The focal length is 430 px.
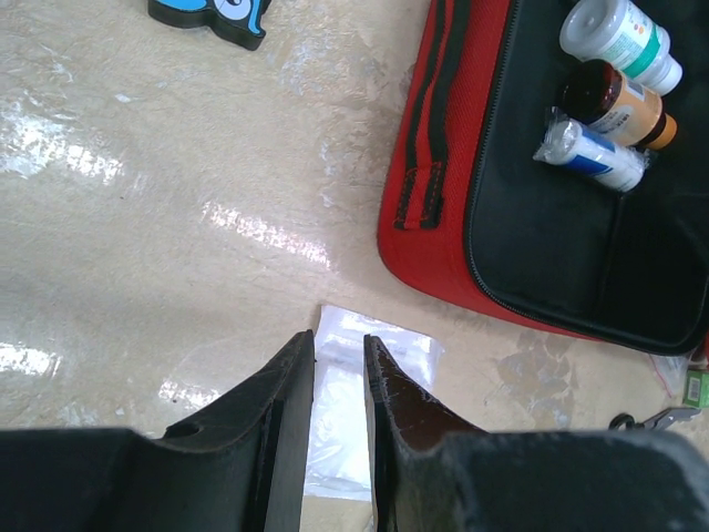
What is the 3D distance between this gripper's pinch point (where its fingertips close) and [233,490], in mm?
92

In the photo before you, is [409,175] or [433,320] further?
[433,320]

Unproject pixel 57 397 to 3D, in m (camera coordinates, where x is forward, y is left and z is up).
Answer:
(0.200, 0.143, -0.060)

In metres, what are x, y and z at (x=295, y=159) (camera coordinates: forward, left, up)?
(0.245, 0.038, 0.063)

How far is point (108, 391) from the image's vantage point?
21.0 cm

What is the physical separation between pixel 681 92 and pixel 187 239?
383 millimetres

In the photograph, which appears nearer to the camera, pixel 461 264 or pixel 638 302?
pixel 461 264

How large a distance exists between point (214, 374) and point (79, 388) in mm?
62

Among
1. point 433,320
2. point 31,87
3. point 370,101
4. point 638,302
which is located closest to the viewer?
point 31,87

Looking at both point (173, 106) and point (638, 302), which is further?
point (638, 302)

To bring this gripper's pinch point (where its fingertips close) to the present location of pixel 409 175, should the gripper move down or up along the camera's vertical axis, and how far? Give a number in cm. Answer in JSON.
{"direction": "up", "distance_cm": 7.7}

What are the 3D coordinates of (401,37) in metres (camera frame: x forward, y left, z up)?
(0.271, -0.025, 0.147)

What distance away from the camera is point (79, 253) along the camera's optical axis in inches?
7.92

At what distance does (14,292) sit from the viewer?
0.191m

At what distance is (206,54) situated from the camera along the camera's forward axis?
8.70 inches

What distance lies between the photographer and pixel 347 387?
0.823 feet

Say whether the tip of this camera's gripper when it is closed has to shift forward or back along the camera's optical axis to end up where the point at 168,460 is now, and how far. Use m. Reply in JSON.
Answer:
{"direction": "back", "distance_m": 0.107}

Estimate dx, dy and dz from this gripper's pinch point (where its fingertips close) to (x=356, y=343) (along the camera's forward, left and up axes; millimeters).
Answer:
(119, -5, -21)

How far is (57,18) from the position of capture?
19.2 cm

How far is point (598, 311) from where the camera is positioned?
358mm

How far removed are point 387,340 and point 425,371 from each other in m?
0.038

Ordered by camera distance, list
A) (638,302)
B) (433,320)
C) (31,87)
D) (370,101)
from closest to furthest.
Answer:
(31,87)
(370,101)
(433,320)
(638,302)

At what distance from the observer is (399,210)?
0.246 meters

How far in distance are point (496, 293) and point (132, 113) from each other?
7.72 inches

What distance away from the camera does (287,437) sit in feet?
0.321

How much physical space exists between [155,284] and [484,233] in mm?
213

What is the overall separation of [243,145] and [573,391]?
325 mm
